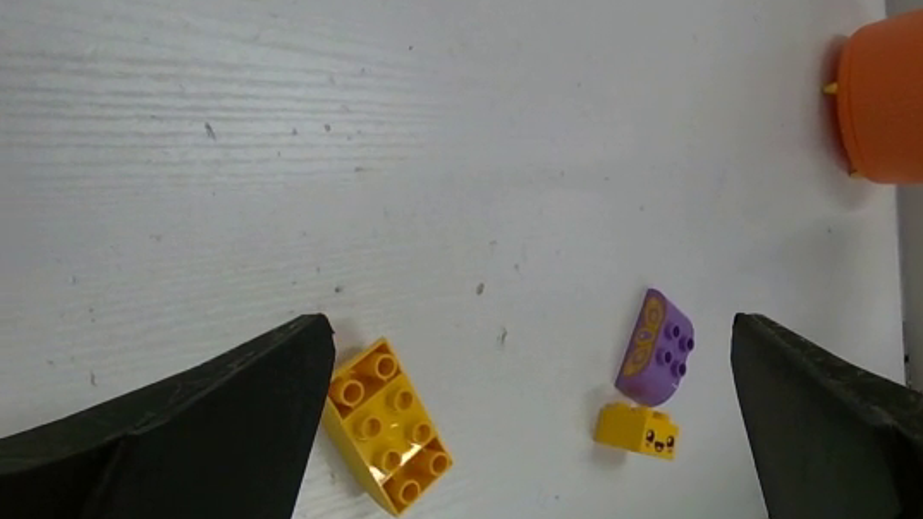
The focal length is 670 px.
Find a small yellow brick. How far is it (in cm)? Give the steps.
Pixel: (638, 428)
Edges: (597, 420), (678, 439)
Size in pixels = sqrt((678 - 597)^2 + (439 - 420)^2) = 83 px
Real size ≈ 4.5 cm
Distance from the camera = focal length * real size / size in pixels = 670 * 4.5 / 83 = 36.3 cm
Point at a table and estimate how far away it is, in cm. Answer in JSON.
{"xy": [430, 40], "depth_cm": 29.5}
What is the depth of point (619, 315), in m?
0.383
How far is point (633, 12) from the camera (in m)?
0.397
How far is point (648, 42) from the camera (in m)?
0.406
